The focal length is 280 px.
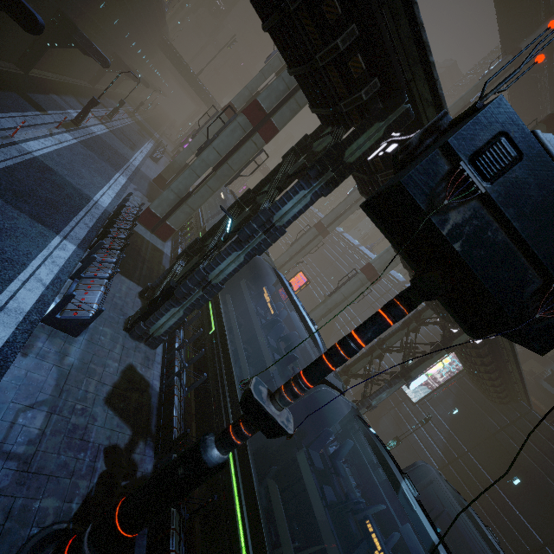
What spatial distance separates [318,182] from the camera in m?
8.91

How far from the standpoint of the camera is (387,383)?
16797 millimetres

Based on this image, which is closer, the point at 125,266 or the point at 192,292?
the point at 192,292

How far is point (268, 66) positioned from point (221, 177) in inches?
544

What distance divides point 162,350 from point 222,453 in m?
7.87

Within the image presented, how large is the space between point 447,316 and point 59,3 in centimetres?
3107

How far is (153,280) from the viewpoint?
1404cm

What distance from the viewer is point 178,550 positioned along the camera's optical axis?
6012 mm

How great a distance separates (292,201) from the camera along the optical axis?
355 inches

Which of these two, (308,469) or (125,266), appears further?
(125,266)

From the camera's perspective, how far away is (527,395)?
20828 millimetres

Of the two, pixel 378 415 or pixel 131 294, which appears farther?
pixel 378 415

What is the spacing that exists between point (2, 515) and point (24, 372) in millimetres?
2831

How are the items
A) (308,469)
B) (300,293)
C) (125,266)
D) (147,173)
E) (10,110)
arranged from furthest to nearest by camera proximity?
1. (300,293)
2. (147,173)
3. (10,110)
4. (125,266)
5. (308,469)

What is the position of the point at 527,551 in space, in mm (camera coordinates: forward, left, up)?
(18391, -16638, -18247)

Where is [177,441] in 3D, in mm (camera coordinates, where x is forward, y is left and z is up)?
(7461, 2670, -4442)

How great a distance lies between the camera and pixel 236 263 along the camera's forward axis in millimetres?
9602

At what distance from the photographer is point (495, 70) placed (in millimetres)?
29469

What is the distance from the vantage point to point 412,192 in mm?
2977

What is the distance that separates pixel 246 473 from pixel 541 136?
8668 millimetres

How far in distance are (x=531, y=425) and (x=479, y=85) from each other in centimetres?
3335

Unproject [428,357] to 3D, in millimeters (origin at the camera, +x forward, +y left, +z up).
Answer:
(16422, -9006, -4747)

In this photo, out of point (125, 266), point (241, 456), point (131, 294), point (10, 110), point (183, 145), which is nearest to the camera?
point (241, 456)
